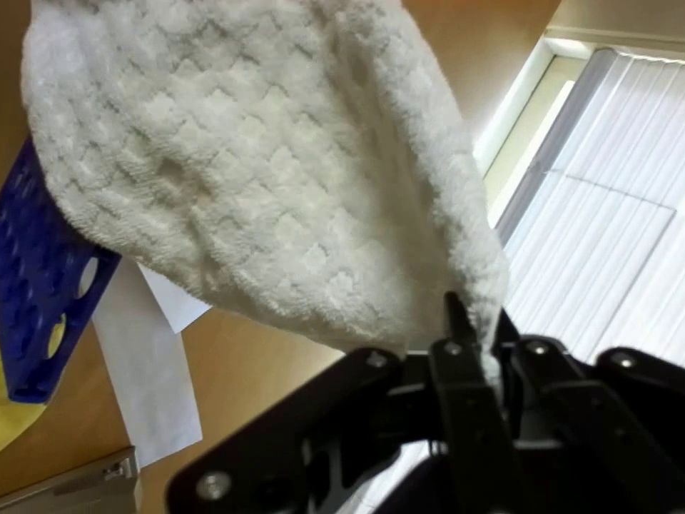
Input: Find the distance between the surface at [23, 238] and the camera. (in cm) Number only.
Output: 31.3
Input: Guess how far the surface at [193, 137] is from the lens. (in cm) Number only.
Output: 19.8
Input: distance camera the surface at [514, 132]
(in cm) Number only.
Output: 78.2
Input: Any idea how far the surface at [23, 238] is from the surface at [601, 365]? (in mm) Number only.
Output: 313
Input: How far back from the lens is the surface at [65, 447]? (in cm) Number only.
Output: 55.3
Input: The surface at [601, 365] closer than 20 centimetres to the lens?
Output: Yep
